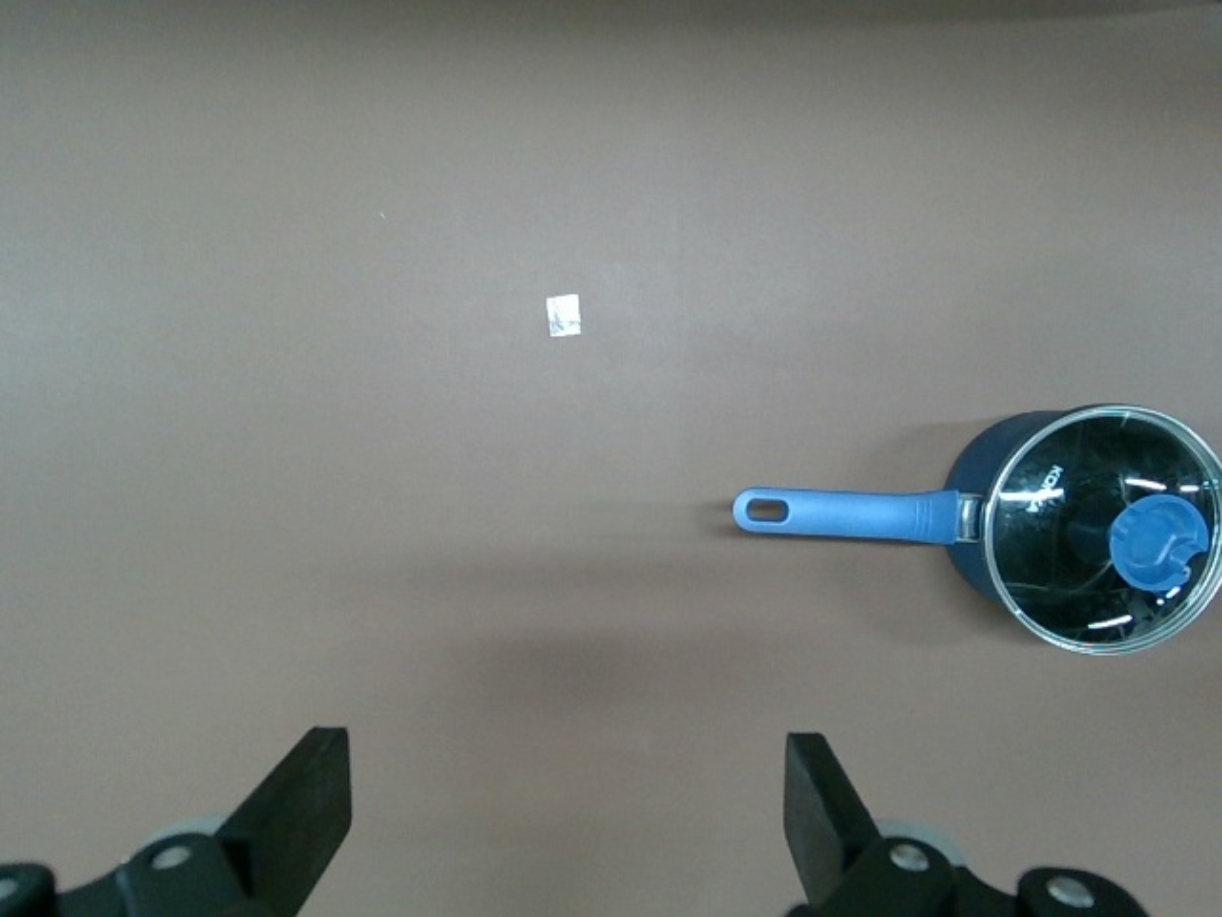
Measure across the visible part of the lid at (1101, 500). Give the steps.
True size ≈ 16.9 cm
Endpoints: (1101, 407), (1101, 652)
Size in pixels = 652 − 407 = 245 px
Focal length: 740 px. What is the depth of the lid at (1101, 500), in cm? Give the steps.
Depth = focal length × true size / size in pixels = 740 × 16.9 / 245 = 51.0 cm
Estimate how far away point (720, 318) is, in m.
0.574
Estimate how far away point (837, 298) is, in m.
0.572
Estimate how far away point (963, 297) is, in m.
0.572
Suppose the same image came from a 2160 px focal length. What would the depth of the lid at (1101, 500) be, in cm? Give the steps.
Depth = focal length × true size / size in pixels = 2160 × 16.9 / 245 = 149.0 cm
